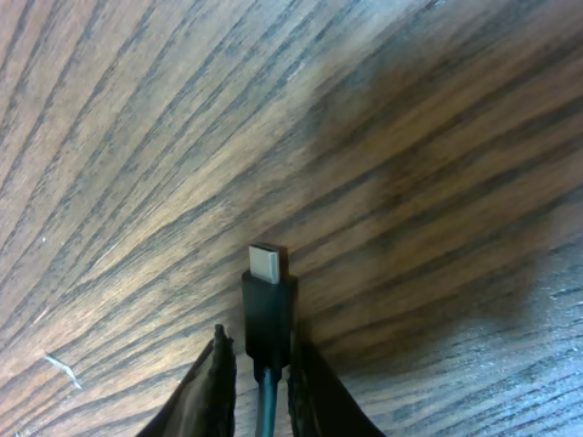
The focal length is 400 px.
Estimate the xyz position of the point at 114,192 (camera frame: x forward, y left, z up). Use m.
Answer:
(0.098, 0.045, 0.007)

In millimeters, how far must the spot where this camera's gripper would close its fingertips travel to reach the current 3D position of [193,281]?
28

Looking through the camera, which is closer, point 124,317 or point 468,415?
point 468,415

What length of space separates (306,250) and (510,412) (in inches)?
2.15

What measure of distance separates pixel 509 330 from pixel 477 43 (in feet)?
0.18

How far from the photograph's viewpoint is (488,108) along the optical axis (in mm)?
67

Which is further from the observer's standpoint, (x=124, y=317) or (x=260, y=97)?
(x=124, y=317)

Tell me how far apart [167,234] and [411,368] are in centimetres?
6.5

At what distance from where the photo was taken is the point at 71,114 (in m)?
0.09

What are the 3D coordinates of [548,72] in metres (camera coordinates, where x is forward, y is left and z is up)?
(0.063, -0.040, 0.023)

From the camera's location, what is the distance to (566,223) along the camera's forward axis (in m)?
0.07

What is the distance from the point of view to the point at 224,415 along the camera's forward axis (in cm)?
6.8

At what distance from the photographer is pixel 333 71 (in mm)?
73

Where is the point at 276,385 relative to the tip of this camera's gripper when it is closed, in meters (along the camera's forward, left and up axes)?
(0.003, -0.001, -0.007)

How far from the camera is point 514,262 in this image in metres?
0.07

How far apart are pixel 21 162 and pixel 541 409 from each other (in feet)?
0.46

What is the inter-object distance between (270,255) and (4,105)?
0.08 m

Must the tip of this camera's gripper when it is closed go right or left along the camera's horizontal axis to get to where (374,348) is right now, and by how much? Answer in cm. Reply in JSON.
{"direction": "right", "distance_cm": 2.4}

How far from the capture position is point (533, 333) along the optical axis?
0.08 metres

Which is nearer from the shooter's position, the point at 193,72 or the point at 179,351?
the point at 193,72

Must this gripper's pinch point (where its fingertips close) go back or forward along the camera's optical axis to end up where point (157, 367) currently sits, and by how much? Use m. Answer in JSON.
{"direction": "forward", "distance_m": 0.020}

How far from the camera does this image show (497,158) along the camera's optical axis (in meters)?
0.07

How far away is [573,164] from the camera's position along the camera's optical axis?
67 millimetres

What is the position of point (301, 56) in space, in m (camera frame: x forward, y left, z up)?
(0.073, -0.002, 0.030)

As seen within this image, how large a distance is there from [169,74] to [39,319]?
3.79 inches
